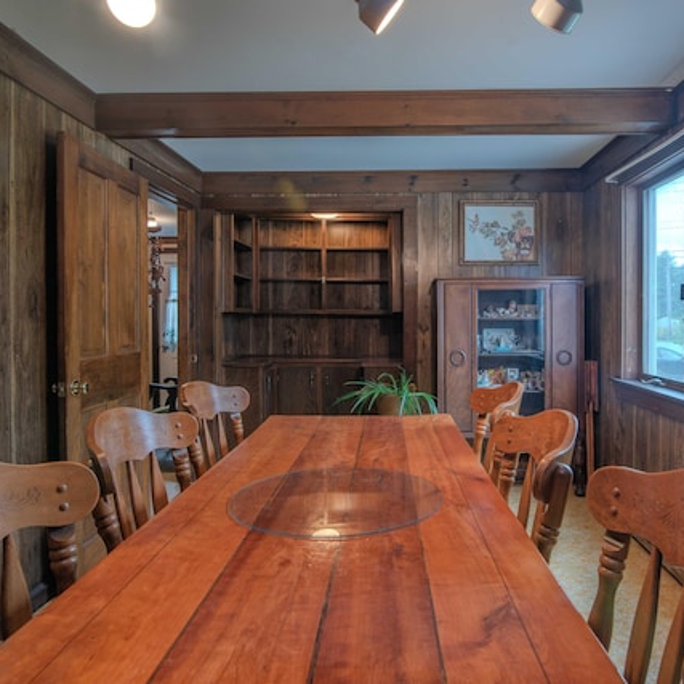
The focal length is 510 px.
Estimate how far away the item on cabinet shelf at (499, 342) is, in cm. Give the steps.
Edges: (481, 340), (516, 340)
Real size ≈ 26.2 cm
Size in pixels = 516 − 481 = 35 px
Depth = focal length × real size ÷ size in pixels = 510 × 26.2 ÷ 35 = 381.8 cm
